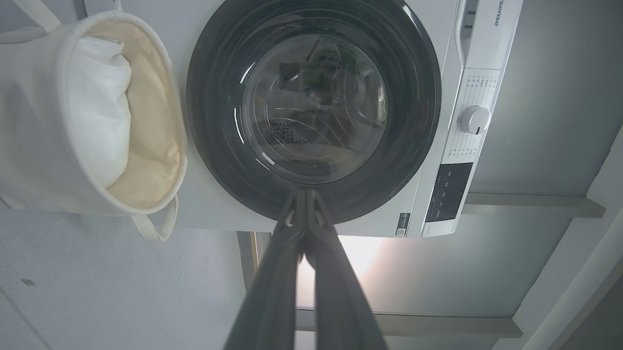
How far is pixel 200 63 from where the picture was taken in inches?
16.52

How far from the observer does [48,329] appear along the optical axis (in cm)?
42.9

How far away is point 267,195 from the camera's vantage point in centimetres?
52.3
